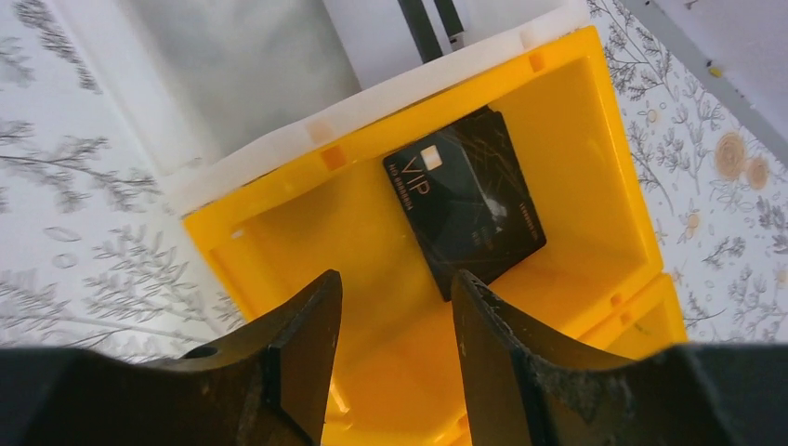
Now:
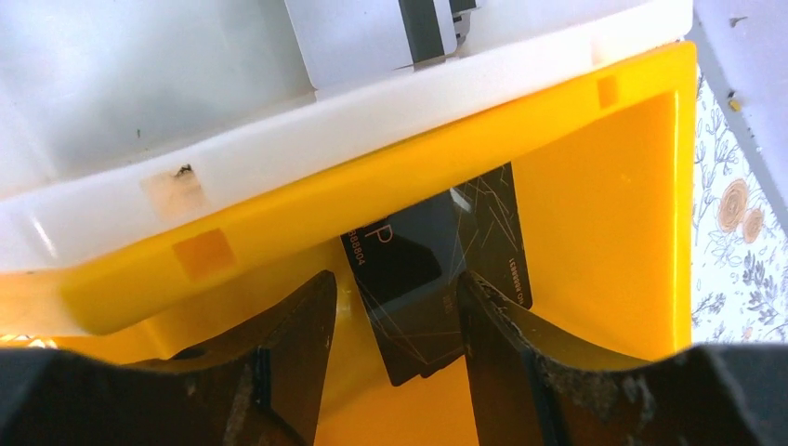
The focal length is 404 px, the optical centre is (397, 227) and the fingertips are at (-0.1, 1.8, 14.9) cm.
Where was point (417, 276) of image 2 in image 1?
[452, 217]
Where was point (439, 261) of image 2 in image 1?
[467, 206]
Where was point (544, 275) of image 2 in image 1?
[551, 217]
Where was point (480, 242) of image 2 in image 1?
[494, 190]
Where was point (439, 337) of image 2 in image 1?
[475, 264]
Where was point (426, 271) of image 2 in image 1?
[458, 214]
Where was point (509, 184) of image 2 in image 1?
[508, 147]
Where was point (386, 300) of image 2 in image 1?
[432, 236]
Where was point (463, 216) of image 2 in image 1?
[477, 170]
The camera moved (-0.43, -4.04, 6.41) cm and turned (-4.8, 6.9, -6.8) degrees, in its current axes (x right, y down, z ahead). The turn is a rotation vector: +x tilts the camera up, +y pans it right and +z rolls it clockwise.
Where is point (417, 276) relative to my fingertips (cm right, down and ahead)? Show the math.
In image 1: (452, 217)
Lens distortion: small
Without the rotation = (452, 217) rotated by (4.8, -6.9, 6.8) degrees = (406, 187)
Parallax in y = 187 - 276 = -89 px
Pixels from centre = 187 - 227 = -40 px
Depth = (focal length × move down - pixels from centre × move ahead) / parallax = (404 × (-4.04) - (-40) × 6.41) / (-89) = (-1632.16 - (-256.4)) / (-89) = -1375.76 / (-89) = 15.5 cm
Right of the camera = (x - centre x) × depth / focal length = (417 - 397) × 15.5 / 404 = 0.8 cm
Down from the camera = (y - centre y) × depth / focal length = (276 - 227) × 15.5 / 404 = 1.9 cm
Offset = (right, down, depth) - fingertips = (0.8, 1.9, 15.5) - (-0.1, 1.8, 14.9) = (0.9, 0.1, 0.6) cm
Between the fingers? yes
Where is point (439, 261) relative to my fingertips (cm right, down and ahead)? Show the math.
In image 1: (467, 206)
Lens distortion: small
Without the rotation = (467, 206) rotated by (4.8, -6.9, 6.8) degrees = (422, 178)
Parallax in y = 178 - 261 = -83 px
Pixels from centre = 178 - 227 = -49 px
Depth = (focal length × move down - pixels from centre × move ahead) / parallax = (404 × (-4.04) - (-49) × 6.41) / (-83) = (-1632.16 - (-314.09)) / (-83) = -1318.07 / (-83) = 15.9 cm
Right of the camera = (x - centre x) × depth / focal length = (439 - 397) × 15.9 / 404 = 1.7 cm
Down from the camera = (y - centre y) × depth / focal length = (261 - 227) × 15.9 / 404 = 1.3 cm
Offset = (right, down, depth) - fingertips = (1.7, 1.3, 15.9) - (-0.1, 1.8, 14.9) = (1.8, -0.5, 1.0) cm
Between the fingers? maybe
